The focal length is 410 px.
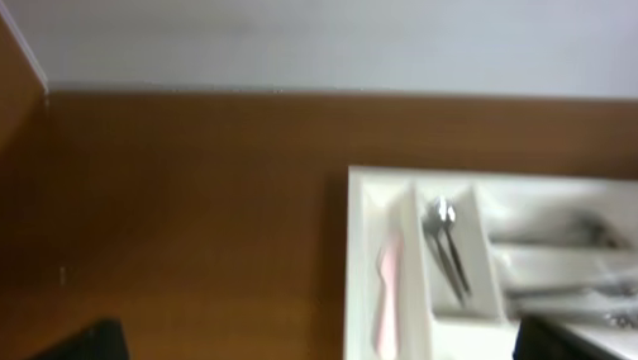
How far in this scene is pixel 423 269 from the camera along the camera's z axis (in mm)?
484

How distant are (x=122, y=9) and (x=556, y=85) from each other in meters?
0.775

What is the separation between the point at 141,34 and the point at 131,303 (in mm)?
454

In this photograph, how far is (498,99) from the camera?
0.771 m

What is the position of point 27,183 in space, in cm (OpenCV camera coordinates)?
(-45.6, 0.5, 64.2)

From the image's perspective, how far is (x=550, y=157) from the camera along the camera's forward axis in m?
0.673

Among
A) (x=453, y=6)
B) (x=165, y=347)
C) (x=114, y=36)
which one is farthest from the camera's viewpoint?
(x=114, y=36)

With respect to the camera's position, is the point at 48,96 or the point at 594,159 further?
the point at 48,96

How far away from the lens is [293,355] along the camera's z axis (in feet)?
1.537

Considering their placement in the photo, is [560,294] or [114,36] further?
[114,36]

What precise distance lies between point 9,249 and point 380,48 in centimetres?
64.4

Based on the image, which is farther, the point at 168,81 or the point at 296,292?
the point at 168,81

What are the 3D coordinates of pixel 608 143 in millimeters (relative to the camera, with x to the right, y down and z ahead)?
(497, -62, 696)

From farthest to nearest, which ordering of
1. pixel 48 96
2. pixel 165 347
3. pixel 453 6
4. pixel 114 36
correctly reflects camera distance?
pixel 48 96, pixel 114 36, pixel 453 6, pixel 165 347

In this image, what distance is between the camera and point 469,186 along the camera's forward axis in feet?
1.890

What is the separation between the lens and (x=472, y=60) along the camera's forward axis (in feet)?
2.392

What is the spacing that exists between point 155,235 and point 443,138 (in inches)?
19.04

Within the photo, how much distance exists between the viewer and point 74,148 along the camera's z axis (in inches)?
27.12

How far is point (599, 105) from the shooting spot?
2.499ft

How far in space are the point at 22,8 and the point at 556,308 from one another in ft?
2.998

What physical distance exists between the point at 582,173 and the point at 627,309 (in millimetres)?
237

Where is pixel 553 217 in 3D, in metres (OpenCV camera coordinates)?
(0.339, 0.054, 0.585)

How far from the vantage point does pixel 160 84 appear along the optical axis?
2.575 ft
